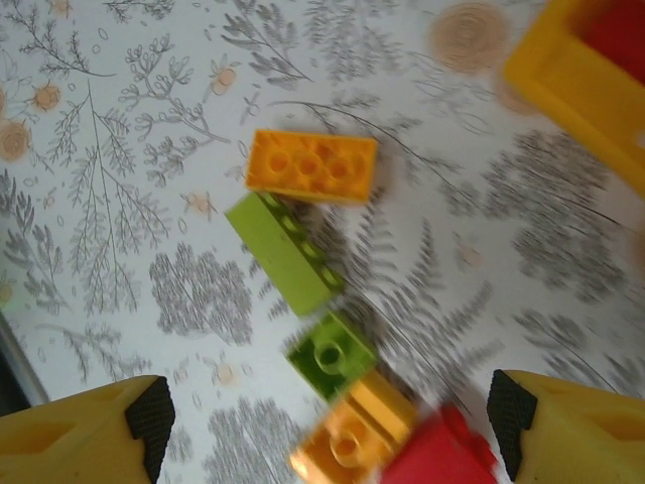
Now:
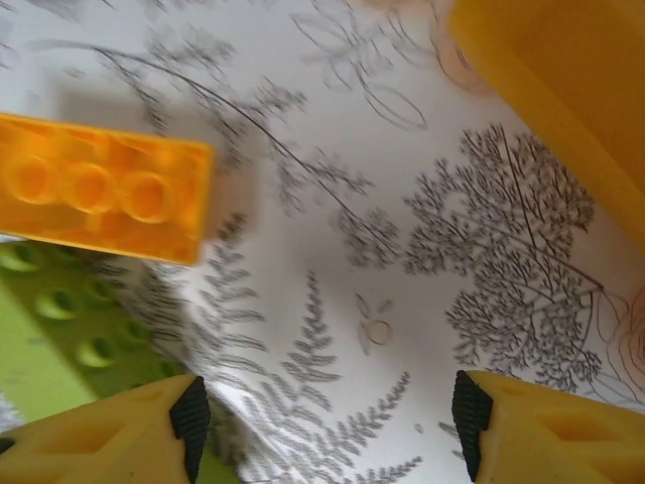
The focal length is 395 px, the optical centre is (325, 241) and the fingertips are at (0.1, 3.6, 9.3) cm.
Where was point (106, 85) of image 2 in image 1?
[307, 121]
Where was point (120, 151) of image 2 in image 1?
[323, 149]
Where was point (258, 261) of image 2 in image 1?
[393, 214]
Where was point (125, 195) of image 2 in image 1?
[326, 169]
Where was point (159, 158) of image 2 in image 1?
[344, 151]
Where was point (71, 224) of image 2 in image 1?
[297, 185]
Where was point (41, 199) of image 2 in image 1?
[283, 172]
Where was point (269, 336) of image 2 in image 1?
[399, 260]
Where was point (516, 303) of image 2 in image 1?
[561, 236]
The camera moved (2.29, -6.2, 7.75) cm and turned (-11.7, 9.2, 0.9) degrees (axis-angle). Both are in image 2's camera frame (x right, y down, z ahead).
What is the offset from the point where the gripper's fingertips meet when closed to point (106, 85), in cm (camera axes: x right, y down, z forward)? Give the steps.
Same point in image 1: (307, 121)
Lens distortion: small
Without the rotation = (307, 121) rotated by (11.7, -9.2, -0.9) degrees = (235, 22)
Parallax in x = 235 - 106 = 129 px
Pixels from centre = 235 - 325 = -90 px
Depth = (focal length · move right - pixels from centre · move ahead) / parallax = (395 · 2.29 - (-90) · 7.75) / 129 = (904.55 - (-697.5)) / 129 = 1602.05 / 129 = 12.4 cm
Right of the camera ≈ -7.0 cm
Down from the camera ≈ -5.0 cm
Offset = (right, down, depth) - fingertips = (-7.0, -5.0, 12.4) - (0.1, 3.6, 9.3) = (-7.1, -8.6, 3.1) cm
Between the fingers? no
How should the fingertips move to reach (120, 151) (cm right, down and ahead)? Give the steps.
Same point in image 1: (323, 149)
Lens distortion: small
Without the rotation = (323, 149) rotated by (11.7, -9.2, -0.9) degrees = (254, 57)
Parallax in x = 254 - 120 = 134 px
Pixels from centre = 254 - 325 = -71 px
Depth = (focal length · move right - pixels from centre · move ahead) / parallax = (395 · 2.29 - (-71) · 7.75) / 134 = (904.55 - (-550.25)) / 134 = 1454.8 / 134 = 10.9 cm
Right of the camera = (x - centre x) · depth / focal length = (120 - 325) · 10.9 / 395 = -5.7 cm
Down from the camera = (y - centre y) · depth / focal length = (151 - 241) · 10.9 / 395 = -2.5 cm
Offset = (right, down, depth) - fingertips = (-5.7, -2.5, 10.9) - (0.1, 3.6, 9.3) = (-5.8, -6.1, 1.6) cm
Between the fingers? no
